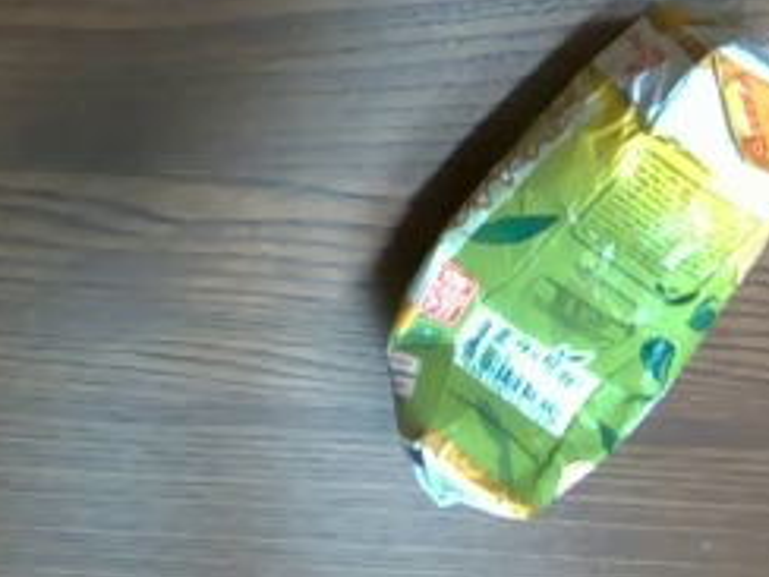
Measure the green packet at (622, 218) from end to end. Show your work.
Real size ≈ 14.1 cm
Endpoints: (426, 489), (758, 32)
Size in the image = √((758 - 426)² + (489 - 32)²) = 565 px
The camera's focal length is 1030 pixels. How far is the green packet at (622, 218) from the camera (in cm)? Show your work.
Distance = focal length · real size / size in the image = 1030 · 14.1 / 565 = 25.7 cm
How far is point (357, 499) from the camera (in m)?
0.322
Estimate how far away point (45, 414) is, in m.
0.312
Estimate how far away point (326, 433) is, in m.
0.314
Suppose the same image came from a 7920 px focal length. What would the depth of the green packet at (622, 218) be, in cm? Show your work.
Distance = focal length · real size / size in the image = 7920 · 14.1 / 565 = 197.6 cm
